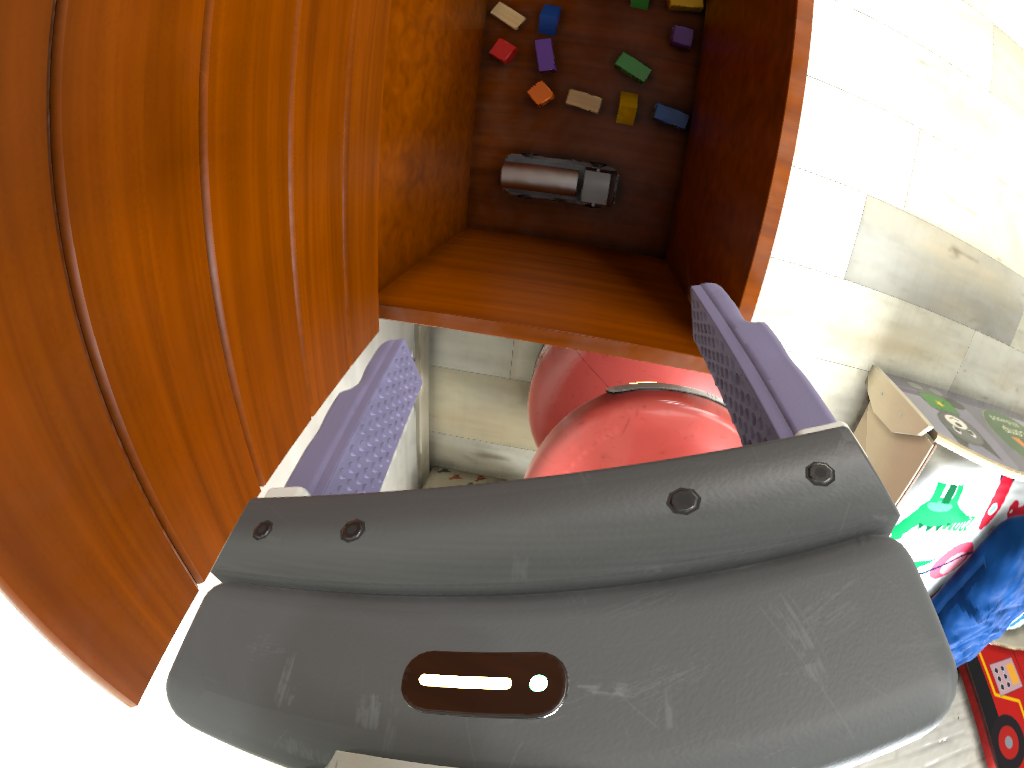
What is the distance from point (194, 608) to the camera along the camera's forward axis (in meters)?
0.339

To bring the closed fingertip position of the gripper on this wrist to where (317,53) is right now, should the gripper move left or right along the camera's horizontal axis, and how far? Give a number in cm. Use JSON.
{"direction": "left", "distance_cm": 13.5}

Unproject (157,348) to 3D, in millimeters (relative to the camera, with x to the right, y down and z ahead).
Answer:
(-149, -15, 149)

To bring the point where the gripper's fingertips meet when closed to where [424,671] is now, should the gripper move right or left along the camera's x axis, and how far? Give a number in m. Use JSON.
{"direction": "left", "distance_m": 0.022}

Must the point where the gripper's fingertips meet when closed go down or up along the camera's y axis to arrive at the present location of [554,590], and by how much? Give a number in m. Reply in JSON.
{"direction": "down", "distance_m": 0.042}

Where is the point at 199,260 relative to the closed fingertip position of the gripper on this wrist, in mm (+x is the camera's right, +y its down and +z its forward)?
(-155, -40, 17)

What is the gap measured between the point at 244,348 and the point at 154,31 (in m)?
0.169

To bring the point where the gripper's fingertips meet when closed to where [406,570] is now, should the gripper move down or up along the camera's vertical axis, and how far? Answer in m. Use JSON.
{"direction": "down", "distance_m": 0.042}

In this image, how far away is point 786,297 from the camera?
82.8 cm

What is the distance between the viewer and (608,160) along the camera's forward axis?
28.62 inches

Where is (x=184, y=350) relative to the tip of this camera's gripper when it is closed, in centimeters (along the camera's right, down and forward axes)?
(-16.0, 0.1, 1.6)

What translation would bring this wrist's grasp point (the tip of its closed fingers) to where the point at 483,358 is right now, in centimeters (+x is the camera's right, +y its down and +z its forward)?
(-7.7, -4.2, 87.4)

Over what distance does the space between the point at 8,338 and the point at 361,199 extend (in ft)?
1.015

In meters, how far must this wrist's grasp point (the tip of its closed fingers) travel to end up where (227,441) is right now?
0.182

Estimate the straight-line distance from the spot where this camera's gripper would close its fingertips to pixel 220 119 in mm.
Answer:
181

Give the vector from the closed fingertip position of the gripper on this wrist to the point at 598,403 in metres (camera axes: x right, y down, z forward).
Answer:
(0.091, 0.040, 0.384)

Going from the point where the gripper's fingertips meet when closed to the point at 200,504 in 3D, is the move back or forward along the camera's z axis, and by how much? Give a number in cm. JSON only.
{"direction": "forward", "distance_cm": 3.5}

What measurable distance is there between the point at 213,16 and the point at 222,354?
166 millimetres

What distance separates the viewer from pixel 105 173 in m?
0.100

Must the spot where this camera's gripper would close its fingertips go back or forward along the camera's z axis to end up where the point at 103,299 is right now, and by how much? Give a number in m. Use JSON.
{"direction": "back", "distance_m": 0.037}
